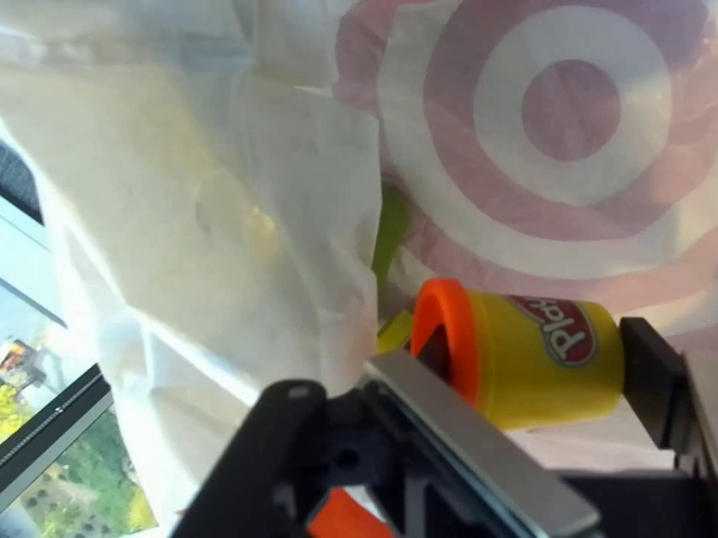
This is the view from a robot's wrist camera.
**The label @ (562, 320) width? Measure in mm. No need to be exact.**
24

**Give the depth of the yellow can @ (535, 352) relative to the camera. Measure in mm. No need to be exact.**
150

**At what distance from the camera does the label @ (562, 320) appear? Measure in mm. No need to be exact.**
159

